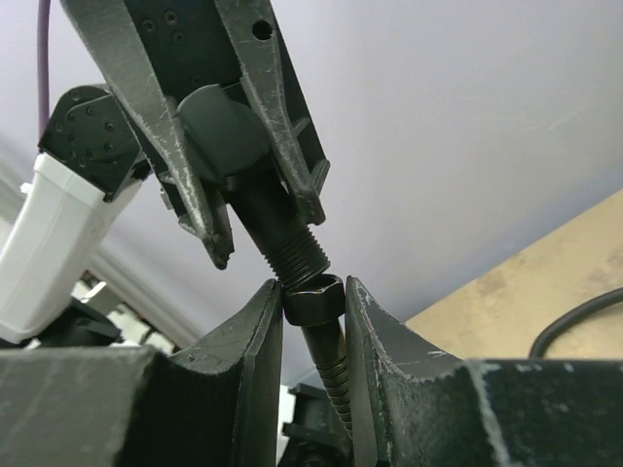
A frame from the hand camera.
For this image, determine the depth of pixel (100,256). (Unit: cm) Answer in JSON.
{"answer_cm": 65.0}
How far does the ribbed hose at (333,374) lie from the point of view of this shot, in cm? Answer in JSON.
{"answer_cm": 14.3}
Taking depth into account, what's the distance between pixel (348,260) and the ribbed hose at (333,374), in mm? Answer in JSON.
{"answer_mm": 494}
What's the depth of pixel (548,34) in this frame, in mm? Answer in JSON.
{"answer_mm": 474}
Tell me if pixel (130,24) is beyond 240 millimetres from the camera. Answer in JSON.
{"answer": false}
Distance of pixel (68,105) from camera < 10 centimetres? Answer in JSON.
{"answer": false}
